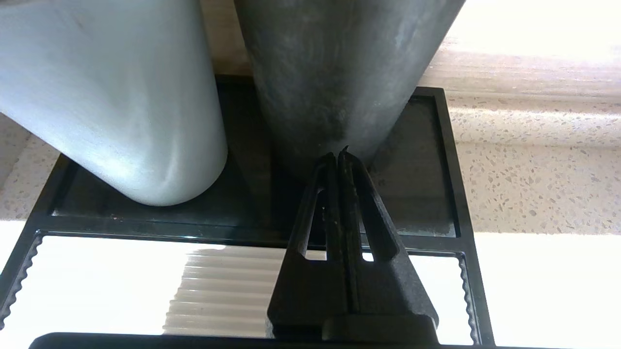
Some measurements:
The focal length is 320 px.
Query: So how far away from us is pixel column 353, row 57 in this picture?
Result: I'd say 9.1 cm.
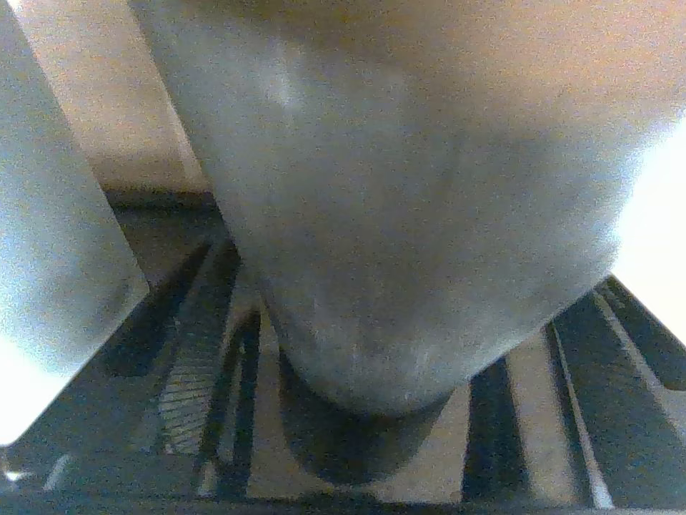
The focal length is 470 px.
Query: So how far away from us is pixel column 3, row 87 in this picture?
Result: I'd say 6.5 cm.
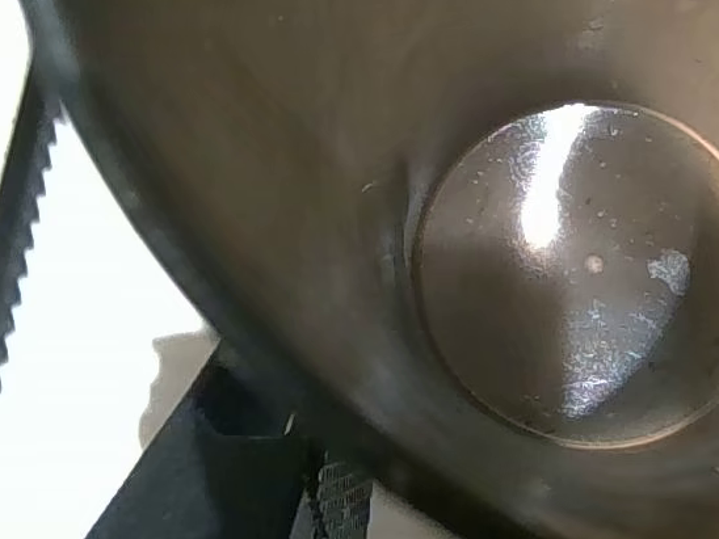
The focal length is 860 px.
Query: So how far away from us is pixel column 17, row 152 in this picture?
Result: I'd say 25.3 cm.
